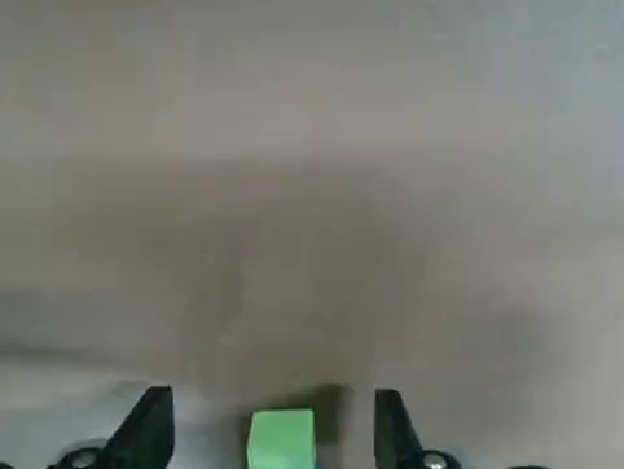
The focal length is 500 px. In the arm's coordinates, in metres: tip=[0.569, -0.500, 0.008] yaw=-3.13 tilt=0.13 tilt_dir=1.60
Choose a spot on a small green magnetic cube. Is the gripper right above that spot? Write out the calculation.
Small green magnetic cube: pixel (281, 438)
Spot straight below the gripper: (276, 408)
Offset right in the image ≈ 0.002 m
Offset up in the image ≈ -0.004 m
Image right, in the arm's axes = (cos(yaw), sin(yaw)) = (cos(-3.13), sin(-3.13)) = (-1.000, -0.012)
Image up, in the arm's axes = (-sin(yaw), cos(yaw)) = (0.012, -1.000)
Move = offset right × image right + offset up × image up = 0.002 × (-1.000, -0.012) + (-0.004) × (0.012, -1.000) = (-0.002, 0.004) m
Goal = tip + move = (0.569, -0.500) + (-0.002, 0.004) = (0.567, -0.496) m
Distance to move = √((-0.002)² + 0.004²) = 0.004 m
Lined up (within 0.02 m)? 0.004 < 0.02, so yes
